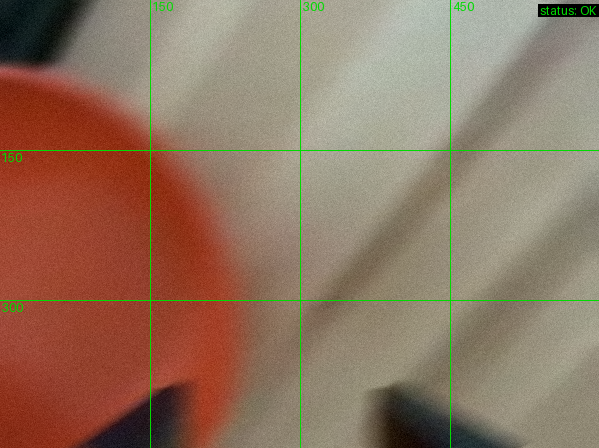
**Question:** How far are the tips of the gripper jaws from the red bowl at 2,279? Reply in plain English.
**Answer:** Something like 20.0 cm.

